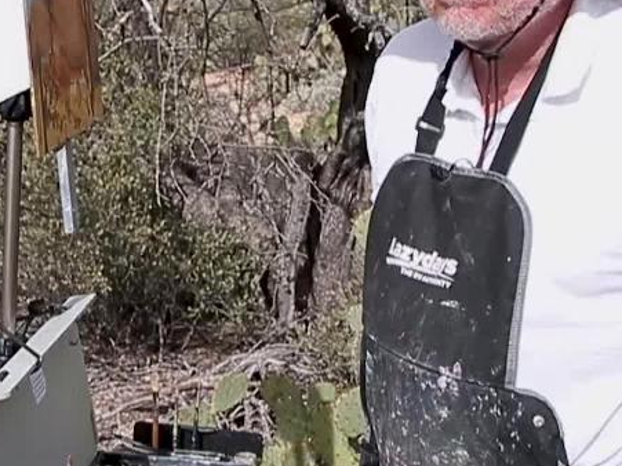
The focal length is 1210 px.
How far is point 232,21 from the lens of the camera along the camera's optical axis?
465cm

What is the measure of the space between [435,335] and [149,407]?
260 centimetres

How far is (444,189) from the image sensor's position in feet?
5.50

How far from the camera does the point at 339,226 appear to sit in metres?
4.90

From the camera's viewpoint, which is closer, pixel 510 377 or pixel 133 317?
pixel 510 377

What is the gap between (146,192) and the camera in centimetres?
471

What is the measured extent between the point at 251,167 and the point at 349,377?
3.99 ft

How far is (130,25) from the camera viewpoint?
14.5ft

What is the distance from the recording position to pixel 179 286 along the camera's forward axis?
4936 mm

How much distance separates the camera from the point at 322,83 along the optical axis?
5.20 m

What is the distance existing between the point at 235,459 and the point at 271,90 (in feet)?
9.48

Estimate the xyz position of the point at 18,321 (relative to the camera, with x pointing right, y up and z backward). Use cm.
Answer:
(-51, -15, -206)

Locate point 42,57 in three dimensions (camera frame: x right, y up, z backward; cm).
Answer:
(-40, 26, -176)

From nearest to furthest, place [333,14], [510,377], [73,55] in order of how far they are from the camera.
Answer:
[510,377]
[73,55]
[333,14]

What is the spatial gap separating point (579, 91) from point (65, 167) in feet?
2.70

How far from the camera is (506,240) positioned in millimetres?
1615

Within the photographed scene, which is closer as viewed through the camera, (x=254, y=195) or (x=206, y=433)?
(x=206, y=433)

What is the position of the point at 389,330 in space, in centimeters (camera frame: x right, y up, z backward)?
(11, -14, -174)

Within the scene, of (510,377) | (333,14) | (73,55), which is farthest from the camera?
(333,14)

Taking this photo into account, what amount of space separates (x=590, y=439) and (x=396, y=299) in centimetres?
31

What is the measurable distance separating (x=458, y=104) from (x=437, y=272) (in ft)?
0.86

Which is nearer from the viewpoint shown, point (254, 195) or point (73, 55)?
point (73, 55)

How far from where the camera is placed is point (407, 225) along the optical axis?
5.63 feet
